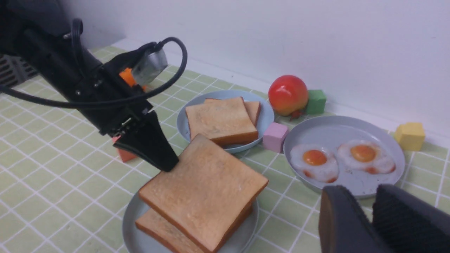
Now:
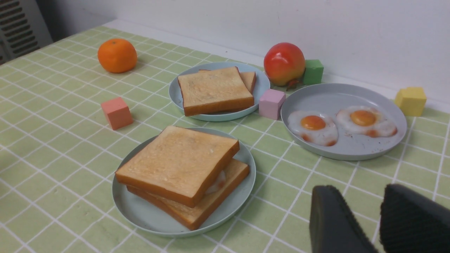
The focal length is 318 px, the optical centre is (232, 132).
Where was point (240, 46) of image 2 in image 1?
[245, 71]
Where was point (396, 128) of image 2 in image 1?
[394, 165]
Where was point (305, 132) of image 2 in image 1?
[306, 168]
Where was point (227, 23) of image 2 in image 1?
[232, 50]
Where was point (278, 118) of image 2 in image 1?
[281, 152]
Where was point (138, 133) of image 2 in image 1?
[147, 165]
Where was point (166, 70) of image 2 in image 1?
[173, 97]
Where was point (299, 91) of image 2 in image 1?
[302, 124]
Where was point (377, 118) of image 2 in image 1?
[376, 154]
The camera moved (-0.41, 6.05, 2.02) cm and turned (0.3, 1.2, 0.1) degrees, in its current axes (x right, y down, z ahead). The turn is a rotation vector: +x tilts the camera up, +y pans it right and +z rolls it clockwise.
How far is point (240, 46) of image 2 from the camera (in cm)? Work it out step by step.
Same point in image 1: (245, 71)
Lens distortion: small
Corrected for the turn = (245, 71) rotated by (-0.3, -1.2, -0.1) degrees = (238, 73)
Disparity in y = 73 - 46 = 27 px
Pixels from centre = 73 - 132 = -59 px
Depth = (focal length * move down - pixels from centre * move ahead) / disparity = (318 * 6.05 - (-59) * 2.02) / 27 = (1923.9 - (-119.18)) / 27 = 2043.08 / 27 = 75.7 cm
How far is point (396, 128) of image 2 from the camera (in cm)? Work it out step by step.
Same point in image 1: (394, 165)
Lens distortion: small
Corrected for the turn = (394, 165) rotated by (-0.3, -1.2, -0.1) degrees = (386, 166)
Disparity in y = 166 - 128 = 38 px
Pixels from centre = 166 - 132 = 34 px
Depth = (focal length * move down - pixels from centre * move ahead) / disparity = (318 * 6.05 - 34 * 2.02) / 38 = (1923.9 - 68.68) / 38 = 1855.22 / 38 = 48.8 cm
